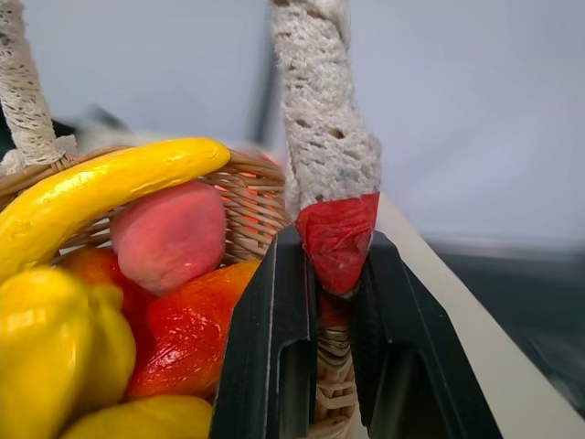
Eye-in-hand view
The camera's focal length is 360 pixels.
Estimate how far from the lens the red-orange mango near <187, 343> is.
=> Approximately 15.8 centimeters.
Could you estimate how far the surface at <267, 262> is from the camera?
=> Approximately 6.9 centimeters.
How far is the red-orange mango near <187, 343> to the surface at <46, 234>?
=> Approximately 7.9 centimeters.
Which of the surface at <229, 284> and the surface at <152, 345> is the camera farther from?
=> The surface at <229, 284>.
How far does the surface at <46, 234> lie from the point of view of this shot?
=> Approximately 15.8 centimeters.
